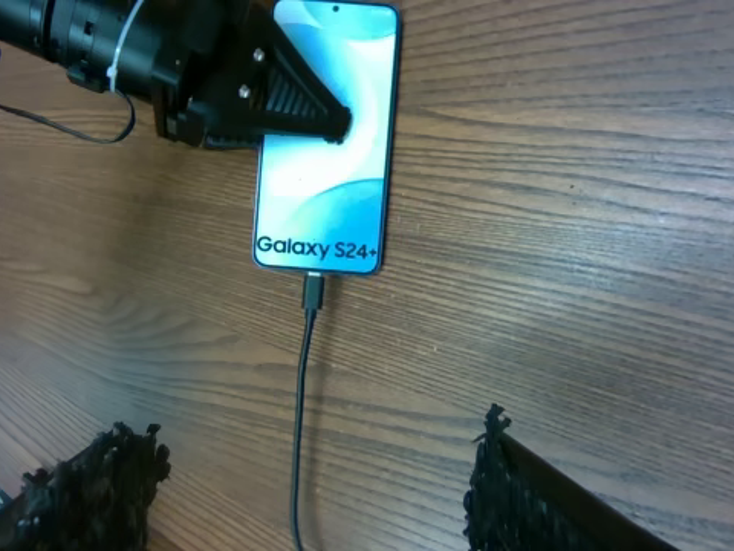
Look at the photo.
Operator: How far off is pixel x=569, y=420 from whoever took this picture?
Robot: Its depth is about 25.3 centimeters.
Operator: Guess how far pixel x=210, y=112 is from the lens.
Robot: It's 24.7 centimeters away.
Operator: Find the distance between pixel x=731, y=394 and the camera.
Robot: It's about 22.5 centimeters away.
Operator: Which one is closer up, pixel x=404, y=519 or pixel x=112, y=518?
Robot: The closer one is pixel x=112, y=518.
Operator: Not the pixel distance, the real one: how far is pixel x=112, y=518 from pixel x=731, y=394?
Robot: Around 24.6 centimeters, point to point.
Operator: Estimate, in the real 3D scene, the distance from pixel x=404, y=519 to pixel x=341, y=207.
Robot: Approximately 18.8 centimeters.
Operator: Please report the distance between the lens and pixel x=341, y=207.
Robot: 29.9 centimeters, roughly.
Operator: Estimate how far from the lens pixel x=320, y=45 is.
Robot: Pixel x=320, y=45 sits about 29.7 centimeters away.
